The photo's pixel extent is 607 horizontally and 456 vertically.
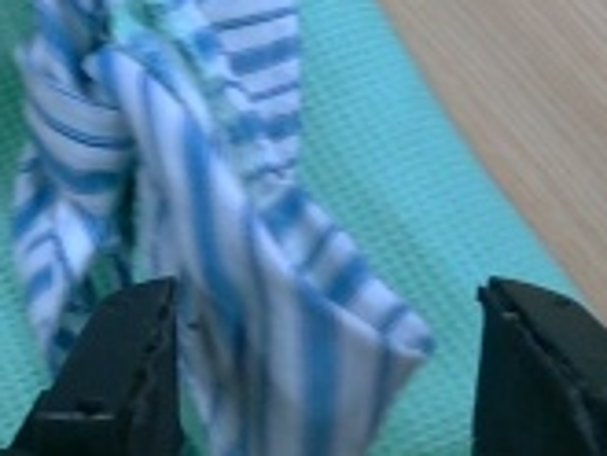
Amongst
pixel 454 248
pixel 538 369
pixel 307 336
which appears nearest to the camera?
pixel 538 369

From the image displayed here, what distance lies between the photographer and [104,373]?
0.08 meters

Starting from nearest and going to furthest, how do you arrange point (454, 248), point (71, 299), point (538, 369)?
1. point (538, 369)
2. point (71, 299)
3. point (454, 248)

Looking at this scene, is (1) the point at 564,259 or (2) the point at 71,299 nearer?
(2) the point at 71,299

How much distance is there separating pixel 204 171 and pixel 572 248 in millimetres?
100

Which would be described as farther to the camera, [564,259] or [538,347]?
[564,259]

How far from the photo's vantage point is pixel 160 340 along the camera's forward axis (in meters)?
0.09

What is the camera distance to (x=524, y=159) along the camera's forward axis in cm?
18.7

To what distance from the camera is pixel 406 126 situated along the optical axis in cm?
17.0

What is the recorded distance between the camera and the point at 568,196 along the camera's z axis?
0.602 feet

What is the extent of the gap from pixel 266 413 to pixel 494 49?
122 millimetres

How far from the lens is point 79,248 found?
0.13 meters

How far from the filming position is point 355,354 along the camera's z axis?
0.11 m

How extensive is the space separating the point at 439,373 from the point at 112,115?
0.07m

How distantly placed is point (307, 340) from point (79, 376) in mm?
40

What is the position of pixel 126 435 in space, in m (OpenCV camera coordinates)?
(-0.016, 0.018, 0.069)

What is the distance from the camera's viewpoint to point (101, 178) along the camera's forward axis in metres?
0.12

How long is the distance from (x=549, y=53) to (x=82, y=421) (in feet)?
0.54

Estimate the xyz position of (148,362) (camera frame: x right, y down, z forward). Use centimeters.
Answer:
(-1.6, 1.4, 8.0)

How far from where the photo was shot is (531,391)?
86 millimetres

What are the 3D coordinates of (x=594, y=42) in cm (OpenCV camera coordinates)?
(7.1, -4.5, 20.4)

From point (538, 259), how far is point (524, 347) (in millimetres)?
81
